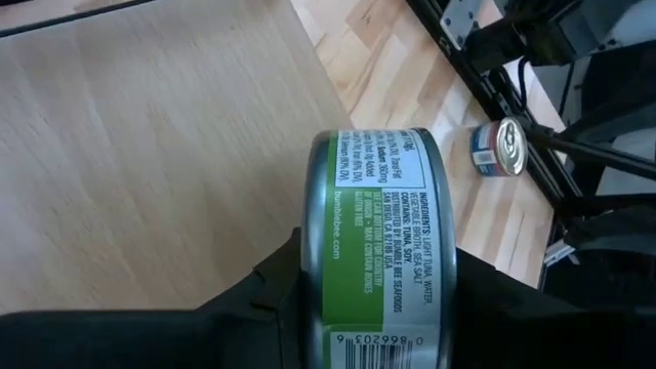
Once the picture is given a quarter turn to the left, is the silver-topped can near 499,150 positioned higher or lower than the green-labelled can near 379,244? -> higher
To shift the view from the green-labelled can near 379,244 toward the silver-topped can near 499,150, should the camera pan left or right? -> right
